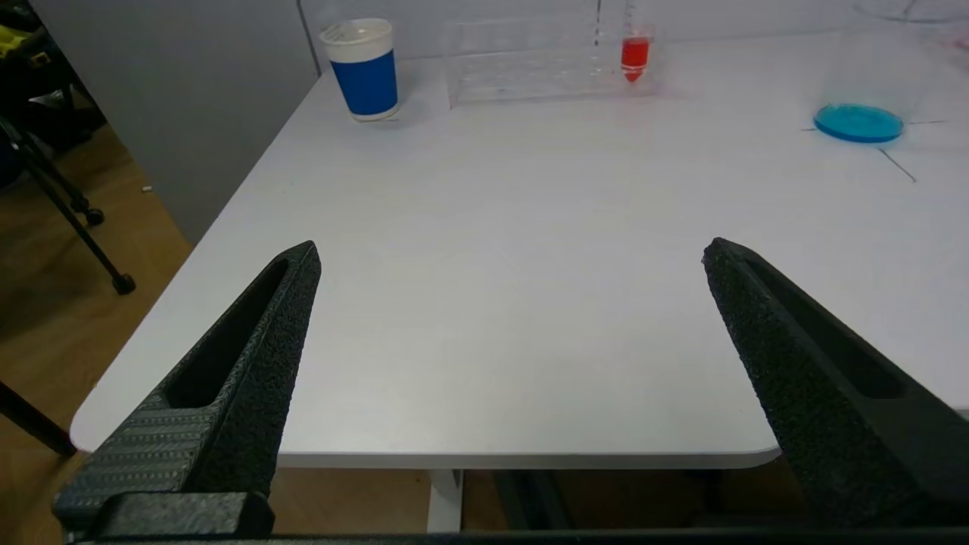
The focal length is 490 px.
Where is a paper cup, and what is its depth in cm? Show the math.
Position in the image: (358, 40)
Endpoints: (336, 75), (394, 64)
Size in the image = √((394 - 336)² + (75 - 64)²) = 59 px
Actual size ≈ 6.4 cm
Distance from the camera = focal length × actual size / size in the image = 490 × 6.4 / 59 = 53.2 cm
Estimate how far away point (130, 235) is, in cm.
184.8
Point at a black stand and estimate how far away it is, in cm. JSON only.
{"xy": [35, 425], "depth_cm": 110.9}
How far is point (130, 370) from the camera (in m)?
0.327
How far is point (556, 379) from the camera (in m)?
0.290
